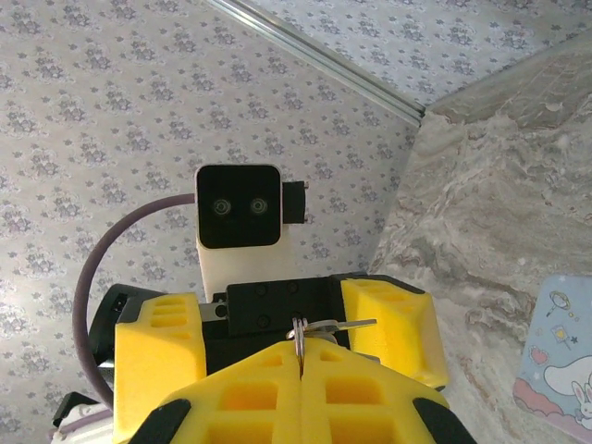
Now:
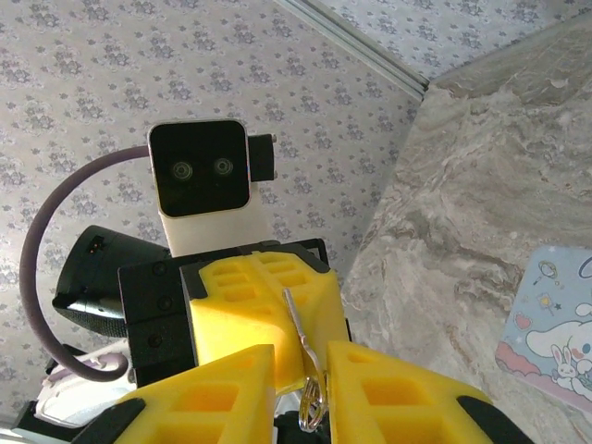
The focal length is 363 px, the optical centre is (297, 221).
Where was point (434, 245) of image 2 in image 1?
[441, 273]
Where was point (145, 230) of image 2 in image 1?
[150, 270]
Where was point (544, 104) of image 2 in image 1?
[541, 128]
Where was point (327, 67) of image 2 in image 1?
[324, 99]
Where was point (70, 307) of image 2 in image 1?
moved
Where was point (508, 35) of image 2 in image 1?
[499, 61]
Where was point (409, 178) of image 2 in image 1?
[411, 205]
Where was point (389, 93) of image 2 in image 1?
[387, 121]
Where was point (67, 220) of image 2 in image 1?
[72, 264]
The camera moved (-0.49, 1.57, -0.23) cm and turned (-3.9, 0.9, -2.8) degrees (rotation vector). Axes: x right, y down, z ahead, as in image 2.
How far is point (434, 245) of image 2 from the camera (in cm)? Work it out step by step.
Same point in image 1: (441, 273)
Lens distortion: small
With the camera's turn undone = (441, 273) rotated by (3.9, -0.9, 2.8) degrees = (431, 254)
Shift in y = 254 − 245 = 9 px, too small to triangulate
Depth by eye ≈ 59.9 cm
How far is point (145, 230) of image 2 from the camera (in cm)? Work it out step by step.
Same point in image 1: (150, 270)
Lens distortion: small
With the camera's turn undone = (150, 270) rotated by (3.9, -0.9, 2.8) degrees = (143, 238)
Shift in y = 238 − 230 = 8 px, too small to triangulate
Depth by eye ≈ 72.2 cm
